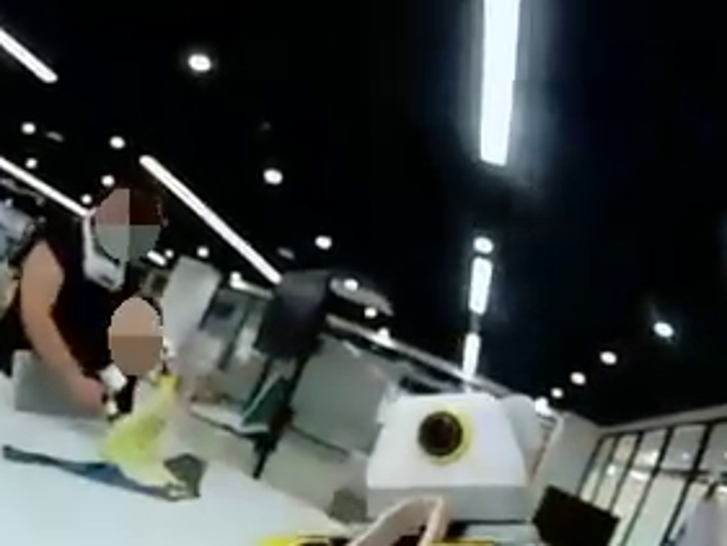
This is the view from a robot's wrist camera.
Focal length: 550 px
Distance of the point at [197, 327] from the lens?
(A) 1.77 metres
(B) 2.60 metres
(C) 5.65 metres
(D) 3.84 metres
(C) 5.65 metres

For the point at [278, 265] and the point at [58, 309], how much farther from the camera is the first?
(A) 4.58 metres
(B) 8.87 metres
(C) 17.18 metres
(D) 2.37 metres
(A) 4.58 metres

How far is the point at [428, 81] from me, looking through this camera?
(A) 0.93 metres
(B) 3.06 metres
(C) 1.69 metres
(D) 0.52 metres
(B) 3.06 metres

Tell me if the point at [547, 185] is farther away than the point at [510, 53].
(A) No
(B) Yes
(B) Yes

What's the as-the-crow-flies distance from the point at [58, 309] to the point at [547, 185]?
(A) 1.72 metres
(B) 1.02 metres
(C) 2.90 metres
(C) 2.90 metres

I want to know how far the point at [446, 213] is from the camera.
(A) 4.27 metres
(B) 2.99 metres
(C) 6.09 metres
(A) 4.27 metres

